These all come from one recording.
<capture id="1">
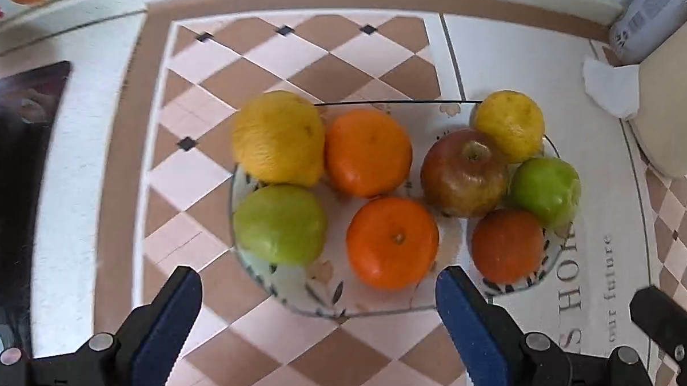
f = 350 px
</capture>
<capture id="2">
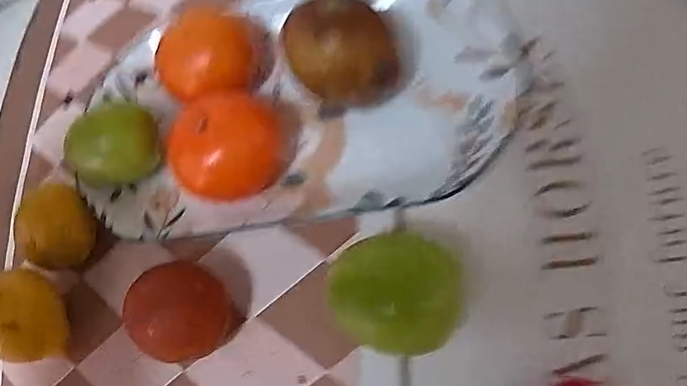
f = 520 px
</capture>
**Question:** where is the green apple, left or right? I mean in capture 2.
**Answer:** left

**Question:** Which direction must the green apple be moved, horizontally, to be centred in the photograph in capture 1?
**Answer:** left

